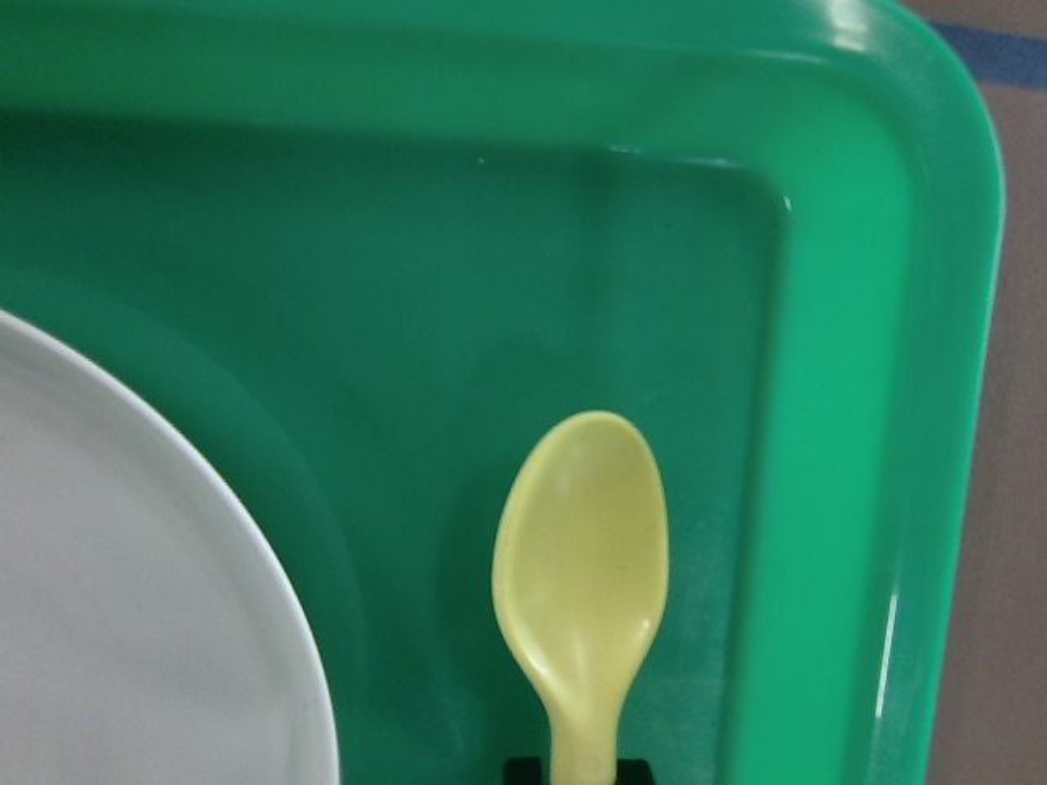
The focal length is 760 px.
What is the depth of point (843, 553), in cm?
14.2
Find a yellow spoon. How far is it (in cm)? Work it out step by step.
Position in the image: (579, 576)
Edges: (494, 598), (665, 598)
Size in the image = 665 - 494 = 171 px
Actual size: about 3.3 cm
Distance from the camera = focal length * actual size / size in the image = 760 * 3.3 / 171 = 14.7 cm
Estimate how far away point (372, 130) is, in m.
0.14
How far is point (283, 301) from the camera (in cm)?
14.6
